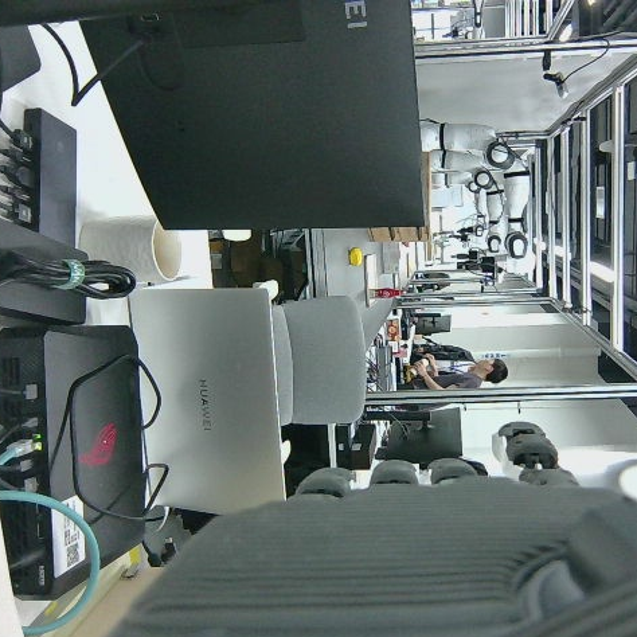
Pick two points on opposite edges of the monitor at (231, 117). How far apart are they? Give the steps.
Physical size ≈ 32.7 cm
Edge pixels: (117, 122), (417, 109)
Size in pixels = sqrt((417 - 117)^2 + (122 - 109)^2) = 300 px
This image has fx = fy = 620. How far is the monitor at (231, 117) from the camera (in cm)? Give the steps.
Depth = focal length * physical size / size in pixels = 620 * 32.7 / 300 = 67.6 cm
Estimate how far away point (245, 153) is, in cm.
68.2
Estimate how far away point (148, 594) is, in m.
0.09
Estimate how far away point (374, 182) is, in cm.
70.4
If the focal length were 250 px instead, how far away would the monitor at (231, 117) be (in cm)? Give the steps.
Depth = focal length * physical size / size in pixels = 250 * 32.7 / 300 = 27.3 cm
